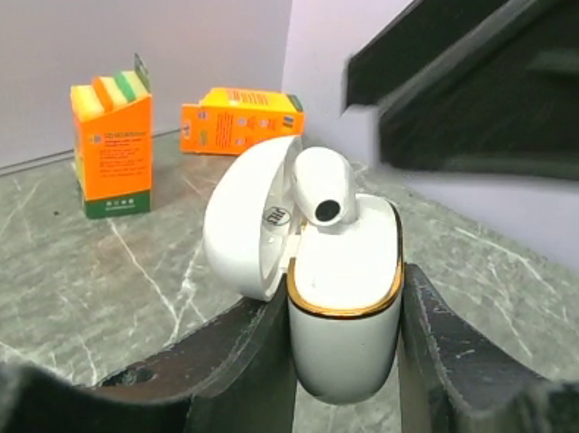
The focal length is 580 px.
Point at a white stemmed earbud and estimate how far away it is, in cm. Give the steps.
Position in the image: (324, 176)
Edge pixels: (294, 190), (354, 183)
Size in pixels = √((354 − 294)² + (190 − 183)²) = 60 px
Actual size ≈ 1.3 cm
Distance from the camera = focal length × actual size / size in pixels = 580 × 1.3 / 60 = 12.6 cm
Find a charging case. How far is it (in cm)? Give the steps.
Position in the image: (343, 269)
Edge pixels: (239, 156), (393, 354)
Size in pixels = √((393 − 239)² + (354 − 156)²) = 251 px
Actual size ≈ 5.1 cm
Distance from the camera = focal length × actual size / size in pixels = 580 × 5.1 / 251 = 11.8 cm
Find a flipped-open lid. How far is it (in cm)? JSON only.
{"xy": [252, 217], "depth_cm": 10.4}
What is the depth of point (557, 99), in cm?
11.3
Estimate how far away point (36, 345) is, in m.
0.458
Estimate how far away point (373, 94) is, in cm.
17.7
